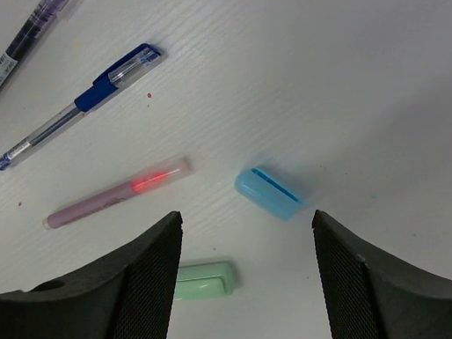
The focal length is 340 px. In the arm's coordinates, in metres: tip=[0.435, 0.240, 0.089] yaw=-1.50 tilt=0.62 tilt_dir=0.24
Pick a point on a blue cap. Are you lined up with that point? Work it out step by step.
Blue cap: at (257, 185)
Spot straight below the gripper: (260, 179)
Gap right in the image ≈ -0.002 m
Gap up in the image ≈ -0.004 m
Image right, in the arm's axes = (cos(yaw), sin(yaw)) = (cos(-1.50), sin(-1.50)) = (0.071, -0.997)
Image up, in the arm's axes = (-sin(yaw), cos(yaw)) = (0.997, 0.071)
Move = gap right · image right + gap up · image up = -0.002 · (0.071, -0.997) + (-0.004) · (0.997, 0.071) = (-0.004, 0.002) m
Goal = tip + move = (0.435, 0.240) + (-0.004, 0.002) = (0.431, 0.242) m
Distance to move = √((-0.004)² + 0.002²) = 0.004 m
Lined up (within 0.02 m)? 0.004 < 0.02, so yes
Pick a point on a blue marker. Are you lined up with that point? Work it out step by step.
Blue marker: at (132, 68)
Spot straight below the gripper: (260, 179)
Gap right in the image ≈ -0.080 m
Gap up in the image ≈ 0.069 m
Image right, in the arm's axes = (cos(yaw), sin(yaw)) = (cos(-1.50), sin(-1.50)) = (0.071, -0.997)
Image up, in the arm's axes = (-sin(yaw), cos(yaw)) = (0.997, 0.071)
Move = gap right · image right + gap up · image up = -0.080 · (0.071, -0.997) + 0.069 · (0.997, 0.071) = (0.063, 0.085) m
Goal = tip + move = (0.435, 0.240) + (0.063, 0.085) = (0.498, 0.325) m
Distance to move = √(0.063² + 0.085²) = 0.106 m
Lined up (within 0.02 m)? 0.106 ≥ 0.02, so no
